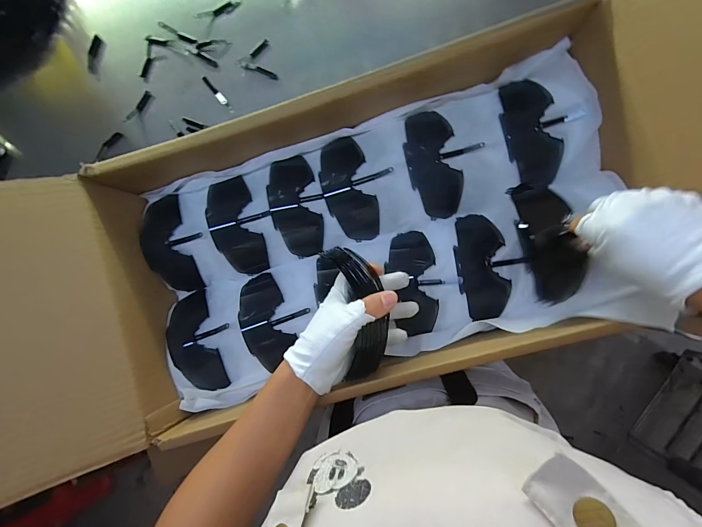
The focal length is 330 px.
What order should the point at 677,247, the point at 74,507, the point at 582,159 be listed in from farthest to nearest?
the point at 74,507, the point at 582,159, the point at 677,247

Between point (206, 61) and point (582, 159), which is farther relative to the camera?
point (206, 61)

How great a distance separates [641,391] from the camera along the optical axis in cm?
115.5

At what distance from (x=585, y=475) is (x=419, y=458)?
91mm

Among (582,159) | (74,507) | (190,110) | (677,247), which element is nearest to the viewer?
(677,247)

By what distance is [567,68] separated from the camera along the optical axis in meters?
0.384

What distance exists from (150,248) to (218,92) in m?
0.223

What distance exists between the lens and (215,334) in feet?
1.360

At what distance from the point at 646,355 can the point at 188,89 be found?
1560mm

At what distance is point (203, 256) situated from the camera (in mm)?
440

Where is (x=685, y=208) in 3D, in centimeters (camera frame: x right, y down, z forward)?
(26.6, -4.3, 26.2)

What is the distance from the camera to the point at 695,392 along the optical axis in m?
1.030

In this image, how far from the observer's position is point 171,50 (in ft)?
1.518

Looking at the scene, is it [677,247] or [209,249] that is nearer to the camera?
[677,247]

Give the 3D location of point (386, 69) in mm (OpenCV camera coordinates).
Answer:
(36, -197, 348)

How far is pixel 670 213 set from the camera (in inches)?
10.28

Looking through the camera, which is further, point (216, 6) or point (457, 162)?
point (216, 6)

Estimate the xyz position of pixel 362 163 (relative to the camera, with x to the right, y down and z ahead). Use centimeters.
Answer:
(1.3, -12.3, 41.8)

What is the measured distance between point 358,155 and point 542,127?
222 mm

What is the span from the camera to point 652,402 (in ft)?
3.701

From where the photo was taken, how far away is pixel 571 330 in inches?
13.39

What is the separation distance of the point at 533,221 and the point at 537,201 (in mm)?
29

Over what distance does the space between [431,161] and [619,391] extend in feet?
4.283
